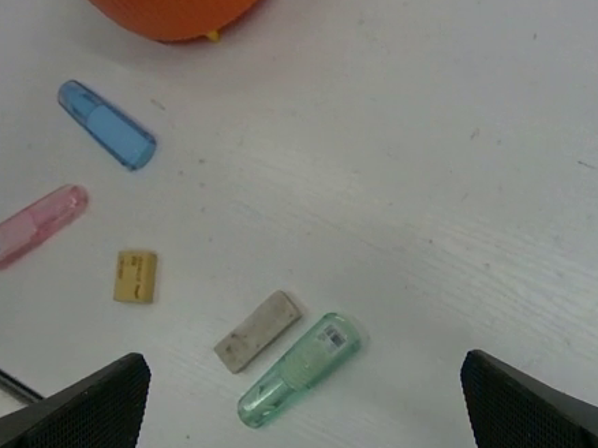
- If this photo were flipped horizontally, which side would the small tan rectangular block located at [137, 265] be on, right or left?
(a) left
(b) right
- (b)
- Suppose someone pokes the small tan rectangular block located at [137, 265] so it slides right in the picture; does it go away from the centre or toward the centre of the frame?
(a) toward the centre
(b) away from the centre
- (a)
